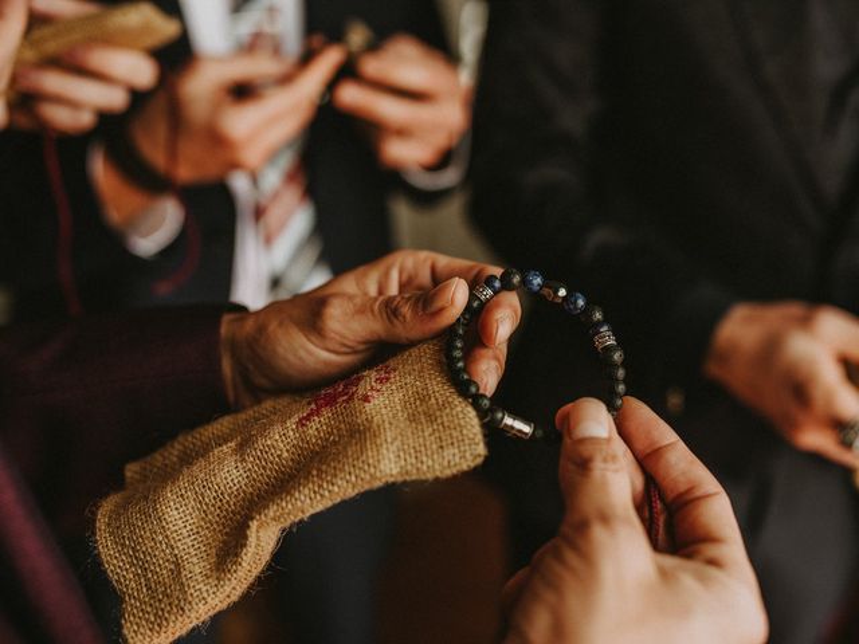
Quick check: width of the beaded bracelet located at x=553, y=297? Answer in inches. Probably around 2.7 in.
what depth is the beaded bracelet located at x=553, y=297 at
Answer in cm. 35.6 cm or so.
